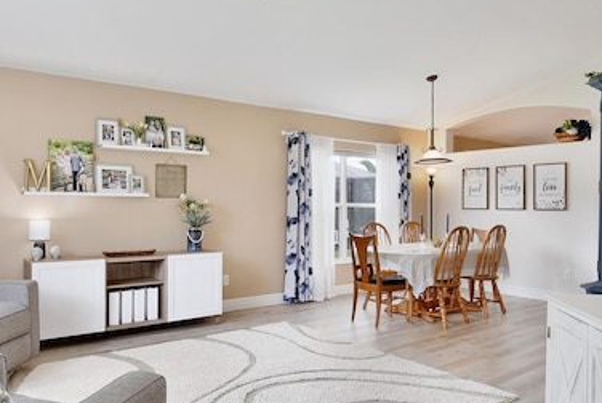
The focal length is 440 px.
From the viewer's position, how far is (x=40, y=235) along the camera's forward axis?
3522mm

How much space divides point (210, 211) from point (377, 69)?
229 cm

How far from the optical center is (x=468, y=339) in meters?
4.11

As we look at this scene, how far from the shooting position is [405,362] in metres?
3.43

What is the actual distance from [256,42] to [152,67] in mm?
1000

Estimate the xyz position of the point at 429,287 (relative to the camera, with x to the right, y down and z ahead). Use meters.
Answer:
(1.24, 0.84, 4.55)

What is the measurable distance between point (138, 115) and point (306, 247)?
247cm

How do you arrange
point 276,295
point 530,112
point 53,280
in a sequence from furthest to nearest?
1. point 530,112
2. point 276,295
3. point 53,280

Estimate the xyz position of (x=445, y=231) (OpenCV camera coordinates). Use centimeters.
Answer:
(213, 44, 693)

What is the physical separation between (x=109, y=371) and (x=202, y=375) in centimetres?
67

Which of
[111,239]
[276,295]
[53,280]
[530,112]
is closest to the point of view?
[53,280]

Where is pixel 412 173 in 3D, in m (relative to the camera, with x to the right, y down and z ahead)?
(1.62, -0.42, 6.84)

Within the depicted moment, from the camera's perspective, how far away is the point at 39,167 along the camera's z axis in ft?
12.1

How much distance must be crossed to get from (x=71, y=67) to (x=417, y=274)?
3.71m

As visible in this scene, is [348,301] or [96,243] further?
[348,301]

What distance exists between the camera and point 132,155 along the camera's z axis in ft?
13.8

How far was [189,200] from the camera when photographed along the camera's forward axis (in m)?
4.52

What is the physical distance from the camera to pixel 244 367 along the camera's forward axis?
3.17 metres

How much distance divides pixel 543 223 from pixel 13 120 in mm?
6124

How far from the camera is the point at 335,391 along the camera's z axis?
285 centimetres

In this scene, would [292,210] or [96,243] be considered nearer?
[96,243]

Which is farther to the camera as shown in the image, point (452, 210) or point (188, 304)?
point (452, 210)

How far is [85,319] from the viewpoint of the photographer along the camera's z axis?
3.57 m
